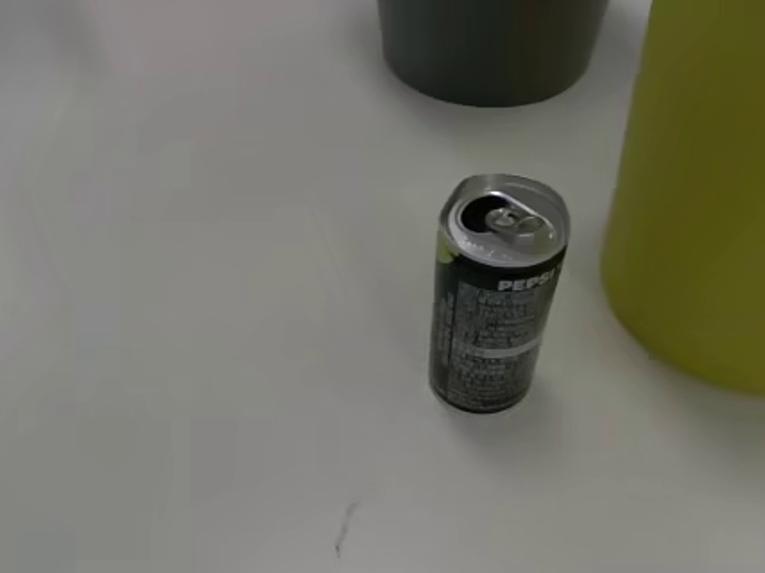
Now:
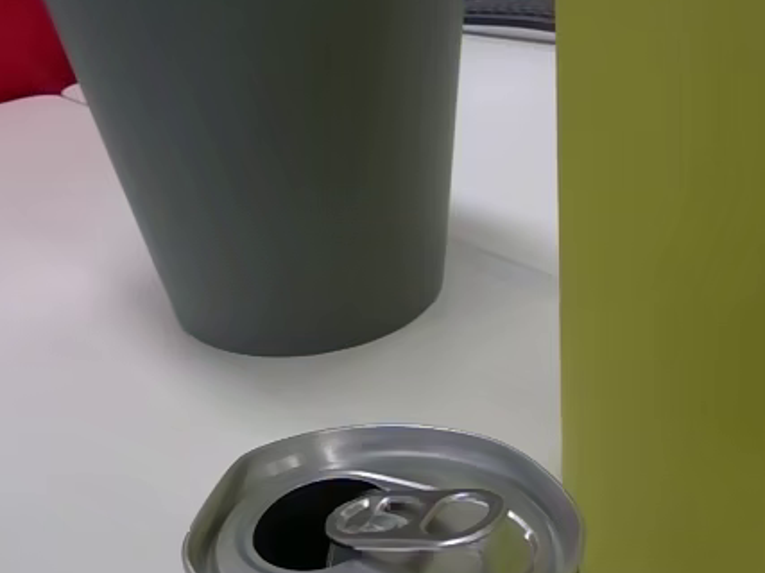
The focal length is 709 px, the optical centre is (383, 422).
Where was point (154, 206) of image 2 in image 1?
out of view
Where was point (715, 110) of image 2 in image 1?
[703, 19]
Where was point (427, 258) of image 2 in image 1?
[579, 48]
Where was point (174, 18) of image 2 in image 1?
out of view
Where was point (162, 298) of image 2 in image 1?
[375, 39]
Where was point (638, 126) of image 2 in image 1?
[678, 15]
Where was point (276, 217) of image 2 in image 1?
out of view
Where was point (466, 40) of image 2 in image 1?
out of view
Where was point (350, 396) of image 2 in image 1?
[497, 142]
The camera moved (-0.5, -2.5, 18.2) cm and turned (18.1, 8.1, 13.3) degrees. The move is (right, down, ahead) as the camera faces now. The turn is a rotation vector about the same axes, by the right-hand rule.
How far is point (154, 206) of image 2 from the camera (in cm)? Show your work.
Match in image 1: out of view, so can't triangulate
Depth ≈ 31.6 cm
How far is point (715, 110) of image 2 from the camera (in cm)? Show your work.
Match in image 1: (703, 19)
Lens distortion: too large to triangulate
Depth ≈ 11.4 cm
